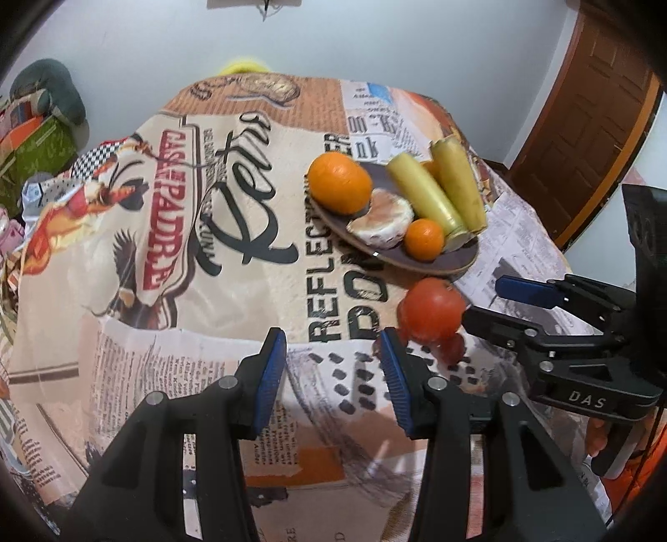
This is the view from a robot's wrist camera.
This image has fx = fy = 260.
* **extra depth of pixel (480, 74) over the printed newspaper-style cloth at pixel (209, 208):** 860 mm
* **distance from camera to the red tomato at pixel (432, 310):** 167 mm
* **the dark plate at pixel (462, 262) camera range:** 225 mm
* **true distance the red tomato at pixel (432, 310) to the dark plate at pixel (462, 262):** 88 mm
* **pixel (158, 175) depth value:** 220 mm
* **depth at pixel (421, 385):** 76 mm
